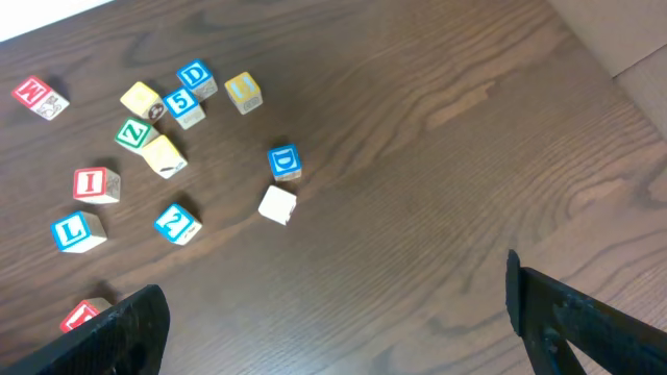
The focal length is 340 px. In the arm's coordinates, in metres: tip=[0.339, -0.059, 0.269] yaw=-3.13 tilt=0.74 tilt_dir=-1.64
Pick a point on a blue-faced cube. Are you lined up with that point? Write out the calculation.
Blue-faced cube: at (177, 225)
Spot straight below the gripper: (310, 298)
Gap right in the image ≈ -0.137 m
Gap up in the image ≈ 0.069 m
Image right, in the arm's axes = (cos(yaw), sin(yaw)) = (cos(-3.13), sin(-3.13)) = (-1.000, -0.012)
Image up, in the arm's axes = (-sin(yaw), cos(yaw)) = (0.012, -1.000)
Move = gap right · image right + gap up · image up = -0.137 · (-1.000, -0.012) + 0.069 · (0.012, -1.000) = (0.138, -0.067) m
New position = tip + move = (0.339, -0.059) + (0.138, -0.067) = (0.477, -0.126) m
Distance to move = √(0.138² + (-0.067)²) = 0.153 m
Lined up (within 0.02 m)? 0.153 ≥ 0.02, so no
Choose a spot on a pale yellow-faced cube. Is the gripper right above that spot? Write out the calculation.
Pale yellow-faced cube: at (244, 93)
Spot straight below the gripper: (310, 298)
Gap right in the image ≈ -0.083 m
Gap up in the image ≈ 0.224 m
Image right, in the arm's axes = (cos(yaw), sin(yaw)) = (cos(-3.13), sin(-3.13)) = (-1.000, -0.012)
Image up, in the arm's axes = (-sin(yaw), cos(yaw)) = (0.012, -1.000)
Move = gap right · image right + gap up · image up = -0.083 · (-1.000, -0.012) + 0.224 · (0.012, -1.000) = (0.086, -0.223) m
New position = tip + move = (0.339, -0.059) + (0.086, -0.223) = (0.425, -0.282) m
Distance to move = √(0.086² + (-0.223)²) = 0.239 m
Lined up (within 0.02 m)? 0.239 ≥ 0.02, so no
